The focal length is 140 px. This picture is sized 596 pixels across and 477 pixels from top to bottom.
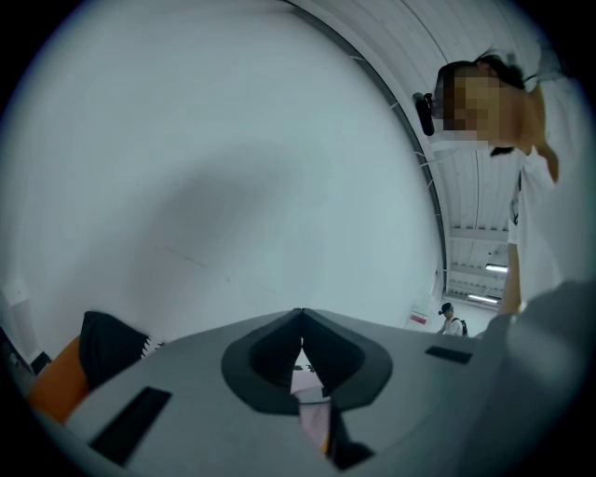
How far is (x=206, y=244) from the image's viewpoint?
0.346 meters

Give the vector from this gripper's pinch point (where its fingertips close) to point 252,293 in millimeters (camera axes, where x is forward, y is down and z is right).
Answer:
(309, 119, -152)

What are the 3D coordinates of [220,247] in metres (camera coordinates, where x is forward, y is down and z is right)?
(0.366, 0.024, -0.220)

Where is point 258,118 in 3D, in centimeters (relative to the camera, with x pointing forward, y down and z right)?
(38.5, -41.1, -13.6)

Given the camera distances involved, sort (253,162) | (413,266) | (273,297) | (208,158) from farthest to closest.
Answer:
(413,266), (273,297), (253,162), (208,158)

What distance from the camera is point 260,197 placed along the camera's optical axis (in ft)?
1.361

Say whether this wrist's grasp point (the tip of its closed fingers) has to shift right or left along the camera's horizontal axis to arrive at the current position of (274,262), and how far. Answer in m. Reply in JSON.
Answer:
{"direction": "left", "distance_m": 0.086}

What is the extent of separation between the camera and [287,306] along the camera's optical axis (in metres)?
0.481

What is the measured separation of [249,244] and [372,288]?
73.2 cm

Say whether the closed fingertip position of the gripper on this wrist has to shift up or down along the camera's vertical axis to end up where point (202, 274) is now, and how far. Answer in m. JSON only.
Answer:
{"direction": "down", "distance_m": 0.046}

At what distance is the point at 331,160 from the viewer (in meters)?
0.544

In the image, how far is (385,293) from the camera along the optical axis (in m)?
0.840

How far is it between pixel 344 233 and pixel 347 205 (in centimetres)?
12.8

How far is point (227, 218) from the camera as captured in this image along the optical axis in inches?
14.64

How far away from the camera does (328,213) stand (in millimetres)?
549

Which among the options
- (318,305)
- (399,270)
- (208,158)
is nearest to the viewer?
(208,158)

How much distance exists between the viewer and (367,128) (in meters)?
0.678

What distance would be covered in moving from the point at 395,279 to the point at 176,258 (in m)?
1.233

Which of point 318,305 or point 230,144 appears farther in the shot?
point 318,305

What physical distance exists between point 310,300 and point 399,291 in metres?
0.915

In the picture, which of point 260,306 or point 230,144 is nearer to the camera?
point 230,144

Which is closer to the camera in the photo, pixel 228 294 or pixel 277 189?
pixel 228 294

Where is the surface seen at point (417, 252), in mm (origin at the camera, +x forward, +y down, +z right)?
(1167, 132, 1202)

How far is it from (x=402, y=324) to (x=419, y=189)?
57.27 inches

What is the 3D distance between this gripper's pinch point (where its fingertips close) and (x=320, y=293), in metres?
0.480

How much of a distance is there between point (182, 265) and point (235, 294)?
174mm

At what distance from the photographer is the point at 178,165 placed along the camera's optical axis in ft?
0.936
